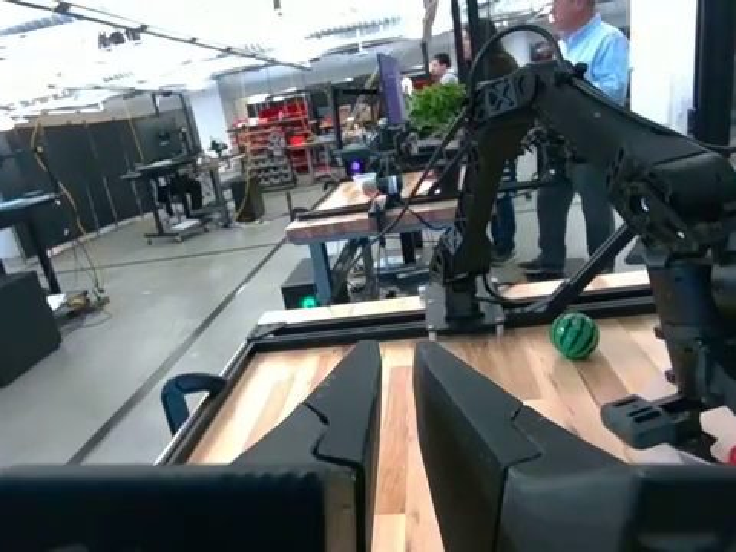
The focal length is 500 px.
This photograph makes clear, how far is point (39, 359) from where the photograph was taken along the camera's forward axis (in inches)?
122.57

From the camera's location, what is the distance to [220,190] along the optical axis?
5.329m

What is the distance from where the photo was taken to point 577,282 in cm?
76.5

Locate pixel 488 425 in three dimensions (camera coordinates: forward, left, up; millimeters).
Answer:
(69, -17, -21)

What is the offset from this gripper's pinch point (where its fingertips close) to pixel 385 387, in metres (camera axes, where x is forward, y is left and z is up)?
(0.578, -0.016, -0.134)

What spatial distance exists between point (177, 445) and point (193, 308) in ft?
10.385

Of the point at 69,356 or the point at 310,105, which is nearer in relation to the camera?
the point at 69,356

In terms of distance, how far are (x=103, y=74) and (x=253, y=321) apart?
341.0cm

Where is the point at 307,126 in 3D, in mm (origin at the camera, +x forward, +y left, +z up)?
(5248, 642, 1577)

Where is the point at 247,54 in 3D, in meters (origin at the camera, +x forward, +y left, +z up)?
(4.996, 1.218, 2.238)

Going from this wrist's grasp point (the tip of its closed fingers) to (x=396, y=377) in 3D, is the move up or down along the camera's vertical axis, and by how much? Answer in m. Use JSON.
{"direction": "down", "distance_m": 0.125}

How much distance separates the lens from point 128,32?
4724 millimetres

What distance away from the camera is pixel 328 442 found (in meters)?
0.063

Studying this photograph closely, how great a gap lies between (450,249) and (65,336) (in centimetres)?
358.5

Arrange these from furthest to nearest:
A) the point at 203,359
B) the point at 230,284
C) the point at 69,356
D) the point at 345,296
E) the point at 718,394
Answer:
the point at 230,284 > the point at 69,356 > the point at 203,359 > the point at 345,296 > the point at 718,394

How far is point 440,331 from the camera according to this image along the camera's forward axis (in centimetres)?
78.9

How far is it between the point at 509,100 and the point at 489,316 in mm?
334

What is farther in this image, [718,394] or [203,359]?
[203,359]

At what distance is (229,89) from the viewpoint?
5167 mm

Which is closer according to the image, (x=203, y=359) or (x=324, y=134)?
(x=203, y=359)

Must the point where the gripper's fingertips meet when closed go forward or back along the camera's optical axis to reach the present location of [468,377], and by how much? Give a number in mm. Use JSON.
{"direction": "back", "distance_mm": 24}

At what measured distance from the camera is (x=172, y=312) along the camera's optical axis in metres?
3.611

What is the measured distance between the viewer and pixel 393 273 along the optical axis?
8.147 ft

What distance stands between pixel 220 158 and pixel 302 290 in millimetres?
3396

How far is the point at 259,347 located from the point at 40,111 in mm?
5329

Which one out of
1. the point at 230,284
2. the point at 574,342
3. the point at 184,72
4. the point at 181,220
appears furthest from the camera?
the point at 181,220

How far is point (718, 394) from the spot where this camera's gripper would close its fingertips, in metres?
0.375
